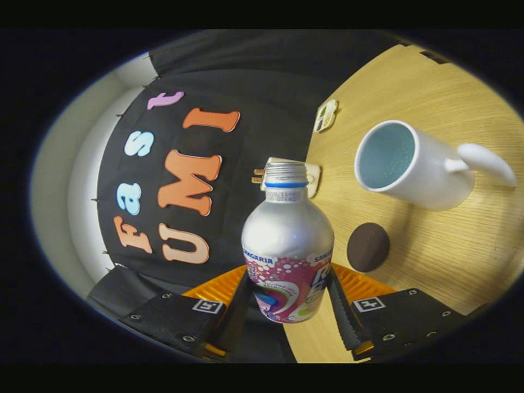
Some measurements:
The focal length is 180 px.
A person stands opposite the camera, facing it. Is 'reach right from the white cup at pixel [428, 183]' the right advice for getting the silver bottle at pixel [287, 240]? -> yes
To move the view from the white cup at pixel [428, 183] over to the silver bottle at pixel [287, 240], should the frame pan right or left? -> left
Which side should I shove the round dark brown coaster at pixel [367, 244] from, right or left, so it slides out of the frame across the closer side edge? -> left
